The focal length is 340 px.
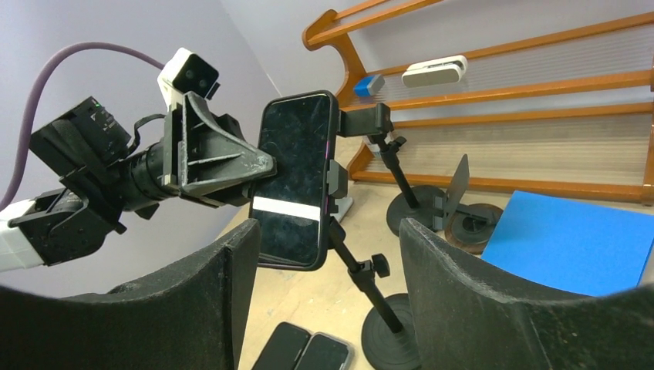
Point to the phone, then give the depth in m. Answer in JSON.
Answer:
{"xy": [293, 181], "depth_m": 0.271}

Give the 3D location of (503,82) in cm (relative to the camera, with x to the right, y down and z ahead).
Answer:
(25.0, -15.9, 48.7)

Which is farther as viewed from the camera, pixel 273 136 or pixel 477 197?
pixel 477 197

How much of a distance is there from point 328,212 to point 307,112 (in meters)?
0.085

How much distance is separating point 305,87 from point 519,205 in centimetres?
66.4

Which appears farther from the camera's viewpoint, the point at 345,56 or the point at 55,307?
the point at 345,56

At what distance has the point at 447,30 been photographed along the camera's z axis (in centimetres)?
59.8

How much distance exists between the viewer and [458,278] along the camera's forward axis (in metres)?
0.082

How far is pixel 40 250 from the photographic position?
0.332 metres

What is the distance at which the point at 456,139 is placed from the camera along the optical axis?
0.671m

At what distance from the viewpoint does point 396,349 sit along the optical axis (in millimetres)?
420

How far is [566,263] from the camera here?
0.396 meters

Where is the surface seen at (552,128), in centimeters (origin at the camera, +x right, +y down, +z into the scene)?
(37.1, -10.6, 56.1)

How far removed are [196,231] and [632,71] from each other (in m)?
0.875

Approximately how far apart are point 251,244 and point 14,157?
2.405 ft

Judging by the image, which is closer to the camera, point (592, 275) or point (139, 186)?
point (139, 186)

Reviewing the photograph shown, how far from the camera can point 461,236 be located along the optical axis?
494 mm

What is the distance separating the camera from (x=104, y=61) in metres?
0.696
